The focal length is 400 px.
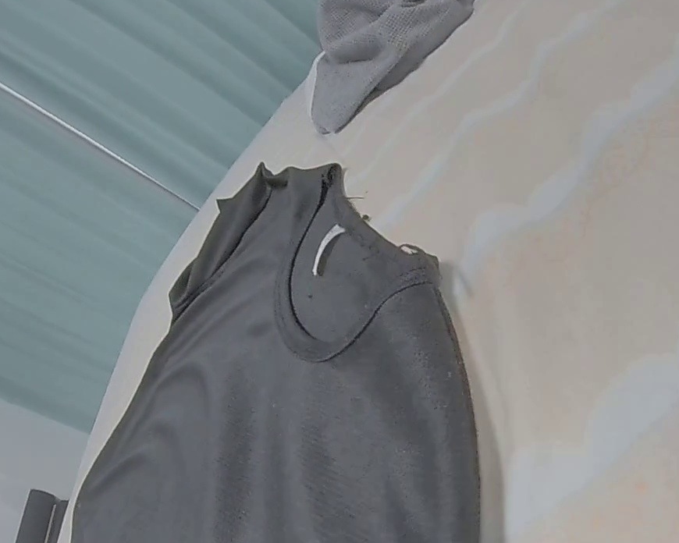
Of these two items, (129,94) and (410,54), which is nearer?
(410,54)

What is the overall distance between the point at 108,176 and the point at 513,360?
73.88 inches

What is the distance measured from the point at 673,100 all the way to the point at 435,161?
113mm

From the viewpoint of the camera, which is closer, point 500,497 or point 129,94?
point 500,497

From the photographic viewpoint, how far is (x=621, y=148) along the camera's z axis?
0.376 ft

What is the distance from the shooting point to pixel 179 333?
1.370 ft

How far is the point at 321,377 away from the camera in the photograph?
0.533 ft

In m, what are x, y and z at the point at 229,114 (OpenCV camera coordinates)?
(-0.425, -0.616, 1.595)

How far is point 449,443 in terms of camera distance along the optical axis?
9.3 centimetres

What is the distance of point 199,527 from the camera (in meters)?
0.180

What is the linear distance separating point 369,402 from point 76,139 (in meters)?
1.851

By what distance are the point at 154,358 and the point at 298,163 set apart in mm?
268

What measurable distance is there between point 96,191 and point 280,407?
1.821 metres

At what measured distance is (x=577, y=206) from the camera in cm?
11.5

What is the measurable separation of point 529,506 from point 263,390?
15.0 centimetres

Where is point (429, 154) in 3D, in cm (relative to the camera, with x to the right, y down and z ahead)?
(4.5, -6.3, 21.4)

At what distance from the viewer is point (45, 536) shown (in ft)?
5.211

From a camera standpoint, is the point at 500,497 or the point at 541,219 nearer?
the point at 500,497

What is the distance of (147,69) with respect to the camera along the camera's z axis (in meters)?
1.455

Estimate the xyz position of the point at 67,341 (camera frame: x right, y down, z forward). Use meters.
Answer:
(-1.445, 0.281, 1.962)

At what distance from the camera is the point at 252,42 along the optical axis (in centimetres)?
148.0

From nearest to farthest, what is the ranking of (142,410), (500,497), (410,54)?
1. (500,497)
2. (410,54)
3. (142,410)

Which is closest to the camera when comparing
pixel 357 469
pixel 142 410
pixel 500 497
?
pixel 500 497
